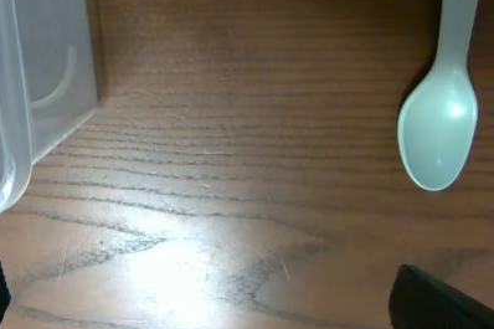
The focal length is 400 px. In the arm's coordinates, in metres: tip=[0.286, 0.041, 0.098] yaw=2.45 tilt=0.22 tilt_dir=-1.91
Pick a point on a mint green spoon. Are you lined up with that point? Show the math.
Mint green spoon: at (437, 122)
Where the gripper would land: (210, 166)
Gap right in the image ≈ 0.101 m
Gap up in the image ≈ 0.027 m
Image right, in the arm's axes = (cos(yaw), sin(yaw)) = (cos(2.45), sin(2.45)) = (-0.770, 0.638)
Image up, in the arm's axes = (-sin(yaw), cos(yaw)) = (-0.638, -0.770)
Move = gap right × image right + gap up × image up = 0.101 × (-0.770, 0.638) + 0.027 × (-0.638, -0.770) = (-0.095, 0.044) m
Target = tip + move = (0.286, 0.041) + (-0.095, 0.044) = (0.191, 0.085) m
Distance to move = √((-0.095)² + 0.044²) = 0.105 m
Lined up (within 0.02 m)? 0.105 ≥ 0.02, so no
